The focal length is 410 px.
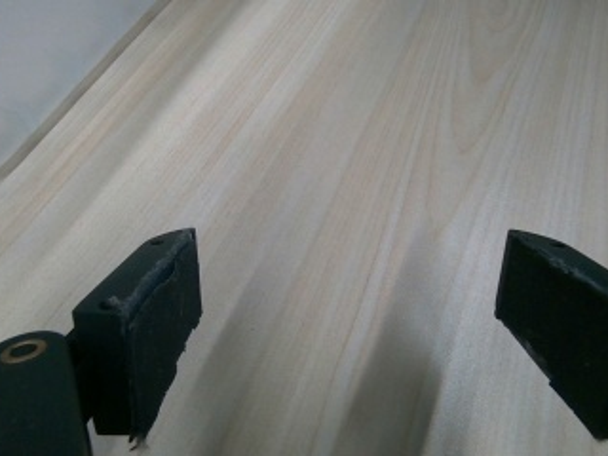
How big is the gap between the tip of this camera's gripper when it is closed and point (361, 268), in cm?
2.3

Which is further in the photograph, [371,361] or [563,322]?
[371,361]

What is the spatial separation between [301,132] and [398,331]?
82 mm

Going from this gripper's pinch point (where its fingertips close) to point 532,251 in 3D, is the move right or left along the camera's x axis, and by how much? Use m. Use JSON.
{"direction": "right", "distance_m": 0.035}

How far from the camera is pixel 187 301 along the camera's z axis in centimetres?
8.3

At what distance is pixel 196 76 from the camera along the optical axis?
0.547 ft

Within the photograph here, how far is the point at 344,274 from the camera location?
0.437ft

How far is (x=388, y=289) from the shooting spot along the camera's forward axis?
0.13 metres

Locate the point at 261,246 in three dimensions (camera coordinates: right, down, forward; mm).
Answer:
(-14, 6, 135)

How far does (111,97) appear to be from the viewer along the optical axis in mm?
158

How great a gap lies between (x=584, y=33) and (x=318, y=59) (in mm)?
140

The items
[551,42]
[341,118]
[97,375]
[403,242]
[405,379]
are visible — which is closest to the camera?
[97,375]

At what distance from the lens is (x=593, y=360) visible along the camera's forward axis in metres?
0.07

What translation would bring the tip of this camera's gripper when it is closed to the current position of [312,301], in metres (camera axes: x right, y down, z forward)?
(-0.010, 0.015, 0.015)

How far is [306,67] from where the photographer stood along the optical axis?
175mm

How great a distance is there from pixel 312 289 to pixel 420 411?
4.7cm

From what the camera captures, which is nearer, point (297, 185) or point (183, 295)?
point (183, 295)

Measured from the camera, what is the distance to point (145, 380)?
0.07m

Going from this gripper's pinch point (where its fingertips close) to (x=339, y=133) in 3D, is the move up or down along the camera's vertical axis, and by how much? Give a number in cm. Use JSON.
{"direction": "up", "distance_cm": 4.4}

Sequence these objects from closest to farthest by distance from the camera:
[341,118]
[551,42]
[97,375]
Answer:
[97,375] → [341,118] → [551,42]

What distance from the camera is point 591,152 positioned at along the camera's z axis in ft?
0.55

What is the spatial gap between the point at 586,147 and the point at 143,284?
0.18 metres

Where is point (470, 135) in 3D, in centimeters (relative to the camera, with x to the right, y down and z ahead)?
(6.7, -3.7, 16.5)

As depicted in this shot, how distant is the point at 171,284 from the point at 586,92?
20.0 cm

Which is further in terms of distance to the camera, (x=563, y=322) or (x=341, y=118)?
(x=341, y=118)

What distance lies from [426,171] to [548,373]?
0.295ft

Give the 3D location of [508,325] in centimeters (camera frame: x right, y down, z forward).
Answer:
(4.6, 2.2, 9.2)
